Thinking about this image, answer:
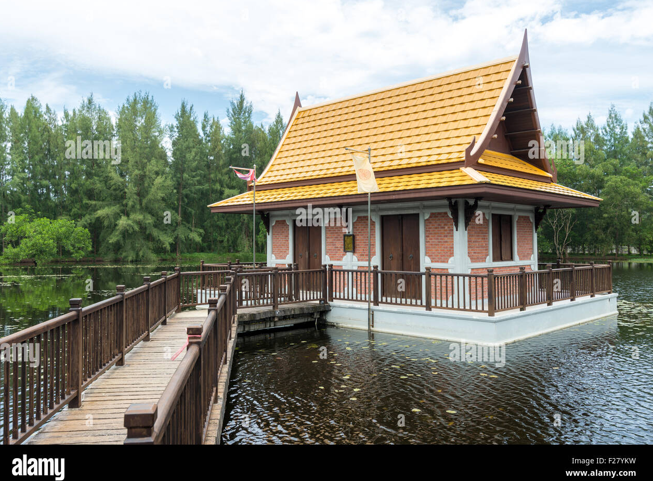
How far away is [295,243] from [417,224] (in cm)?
511

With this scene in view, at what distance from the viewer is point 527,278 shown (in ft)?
42.3

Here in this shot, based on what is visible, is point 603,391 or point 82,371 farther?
point 603,391

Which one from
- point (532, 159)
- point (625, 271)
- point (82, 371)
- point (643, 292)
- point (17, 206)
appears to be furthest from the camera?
point (17, 206)

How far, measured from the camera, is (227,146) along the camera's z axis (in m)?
56.9

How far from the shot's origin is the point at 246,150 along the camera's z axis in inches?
2135

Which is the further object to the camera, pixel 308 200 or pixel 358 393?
pixel 308 200

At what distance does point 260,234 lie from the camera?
54.7 metres

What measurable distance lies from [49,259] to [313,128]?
36.2m

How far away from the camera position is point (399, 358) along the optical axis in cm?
1052

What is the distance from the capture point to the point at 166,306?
11.1 meters

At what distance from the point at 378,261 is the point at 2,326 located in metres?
11.6

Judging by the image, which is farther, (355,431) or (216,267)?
(216,267)

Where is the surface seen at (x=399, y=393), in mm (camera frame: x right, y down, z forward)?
(1207, 2526, 7979)

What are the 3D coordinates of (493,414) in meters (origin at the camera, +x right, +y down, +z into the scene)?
(2.41, 2.51, 6.98)

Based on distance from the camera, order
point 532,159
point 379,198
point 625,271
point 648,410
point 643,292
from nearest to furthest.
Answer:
point 648,410 < point 379,198 < point 532,159 < point 643,292 < point 625,271

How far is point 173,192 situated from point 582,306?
149 ft

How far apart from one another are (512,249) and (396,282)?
418 centimetres

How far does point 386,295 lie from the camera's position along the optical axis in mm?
14716

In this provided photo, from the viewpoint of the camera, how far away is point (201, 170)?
5467 cm

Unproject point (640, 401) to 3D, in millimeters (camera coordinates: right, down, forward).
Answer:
(4873, 2495, 7518)

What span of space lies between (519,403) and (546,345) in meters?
4.79

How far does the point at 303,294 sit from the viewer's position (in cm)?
1477
